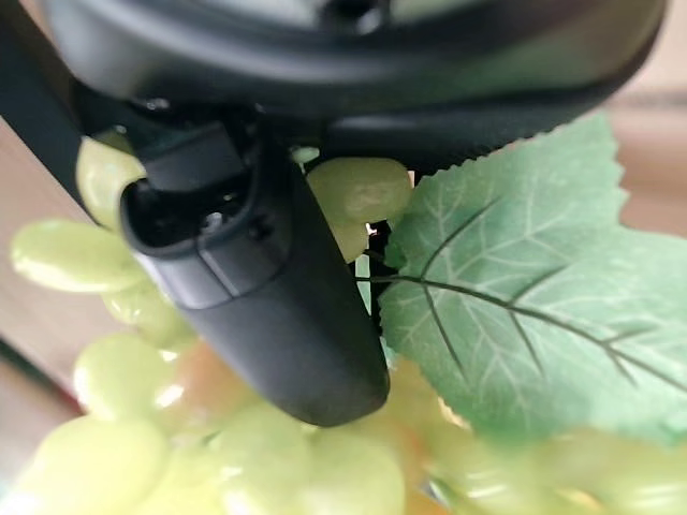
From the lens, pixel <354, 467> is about 0.085 m away.
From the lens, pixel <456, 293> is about 0.100 m away.
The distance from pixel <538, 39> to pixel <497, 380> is 0.088 m.
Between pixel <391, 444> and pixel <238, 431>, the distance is 0.043 m.
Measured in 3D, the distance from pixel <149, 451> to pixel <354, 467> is 0.052 m.
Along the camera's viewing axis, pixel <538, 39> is 0.045 m out.
